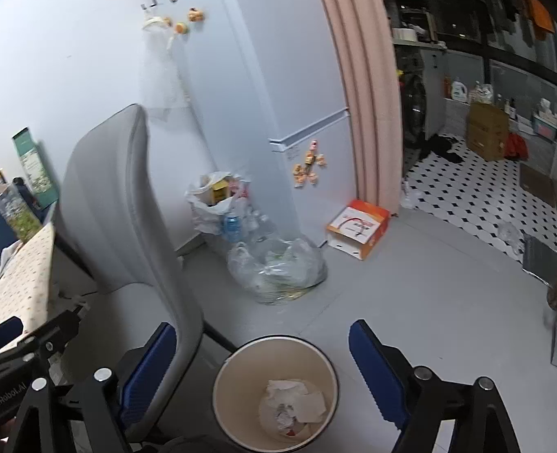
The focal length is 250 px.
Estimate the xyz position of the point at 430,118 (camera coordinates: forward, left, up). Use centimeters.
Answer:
(164.9, -124.9, 91.3)

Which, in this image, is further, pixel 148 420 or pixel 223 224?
pixel 223 224

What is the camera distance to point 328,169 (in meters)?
1.027

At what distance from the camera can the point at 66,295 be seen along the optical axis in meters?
0.905

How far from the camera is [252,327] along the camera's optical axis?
0.940 metres

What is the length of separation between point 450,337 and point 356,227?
0.631m

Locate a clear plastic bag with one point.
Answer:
(277, 268)

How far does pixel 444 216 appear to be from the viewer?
117.1 centimetres

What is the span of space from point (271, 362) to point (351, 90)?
1.038 meters

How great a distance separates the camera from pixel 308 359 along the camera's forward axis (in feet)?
1.545

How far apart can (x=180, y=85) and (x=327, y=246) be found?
1023 millimetres

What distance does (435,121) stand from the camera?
176.8 centimetres

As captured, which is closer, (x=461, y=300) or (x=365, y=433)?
(x=365, y=433)

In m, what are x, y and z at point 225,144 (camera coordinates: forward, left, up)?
(1.041, 0.224, 0.364)

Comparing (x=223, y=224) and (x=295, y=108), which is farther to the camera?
(x=223, y=224)

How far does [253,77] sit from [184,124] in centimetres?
54.9

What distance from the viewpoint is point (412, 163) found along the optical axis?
5.258 feet

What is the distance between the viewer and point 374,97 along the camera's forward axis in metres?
0.865
